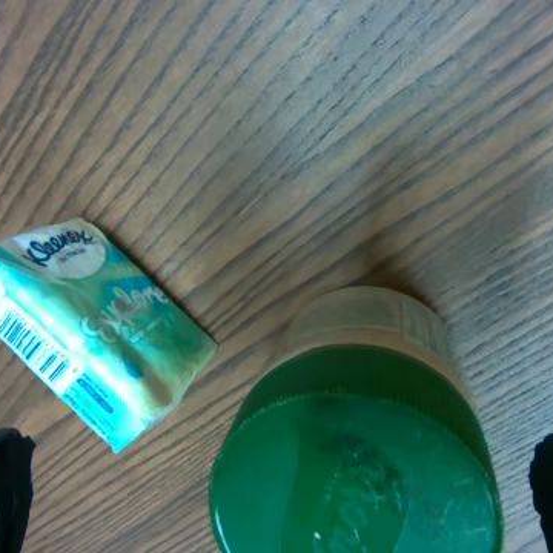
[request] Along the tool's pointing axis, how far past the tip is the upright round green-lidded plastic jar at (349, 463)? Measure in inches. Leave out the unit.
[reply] 0.2
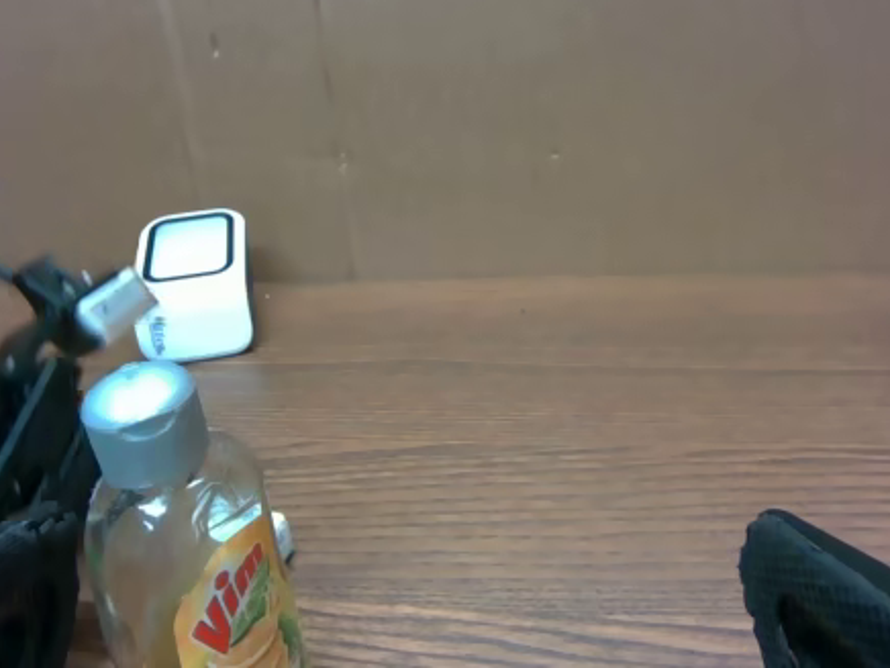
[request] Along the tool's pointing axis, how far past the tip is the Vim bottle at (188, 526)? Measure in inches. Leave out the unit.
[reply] 2.9
